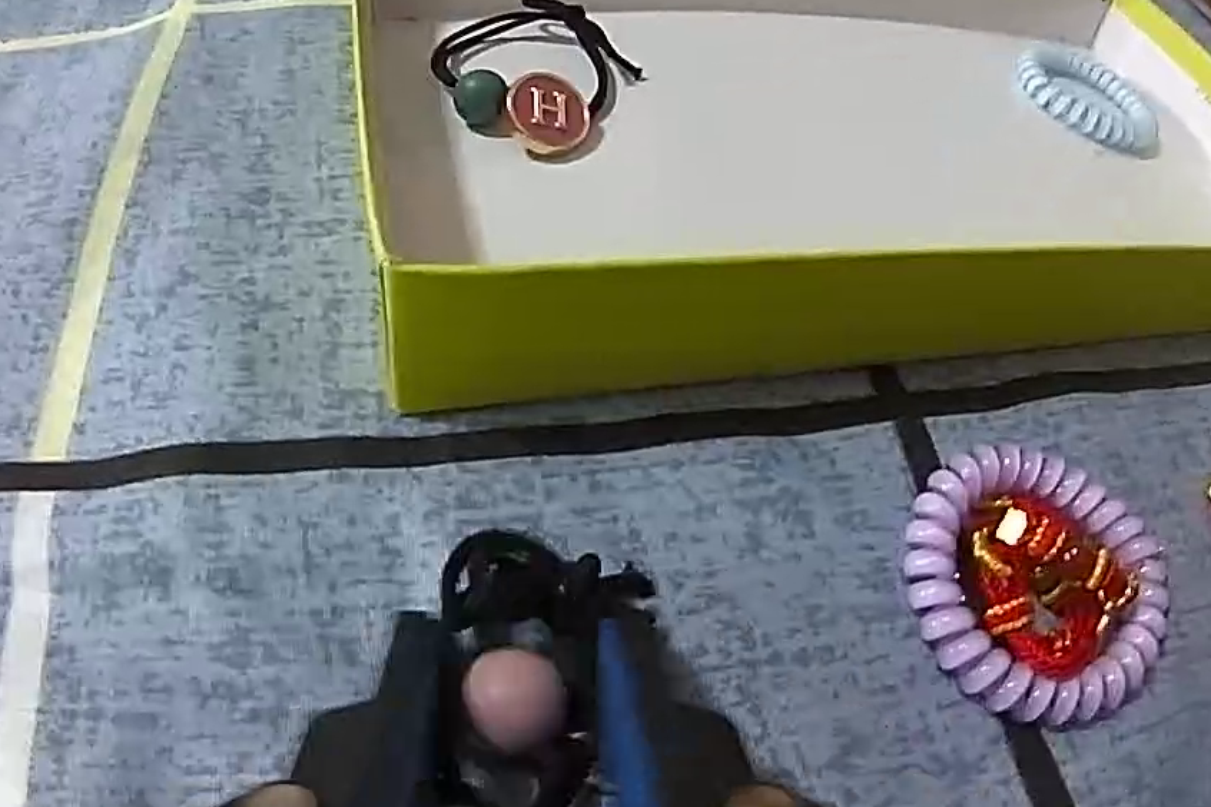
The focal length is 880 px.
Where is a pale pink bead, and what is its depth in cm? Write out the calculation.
Position in the image: (508, 687)
Endpoints: (491, 649), (539, 745)
Size in pixels = √((539 − 491)² + (745 − 649)²) = 107 px
Real size ≈ 1.4 cm
Depth = focal length × real size / size in pixels = 880 × 1.4 / 107 = 11.5 cm
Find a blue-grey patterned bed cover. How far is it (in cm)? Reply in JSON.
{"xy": [186, 658], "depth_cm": 12.0}
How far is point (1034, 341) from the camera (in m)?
0.159
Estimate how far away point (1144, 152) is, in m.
0.219
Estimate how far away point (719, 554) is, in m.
0.135
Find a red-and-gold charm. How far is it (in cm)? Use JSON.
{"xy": [1031, 601], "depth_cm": 12.0}
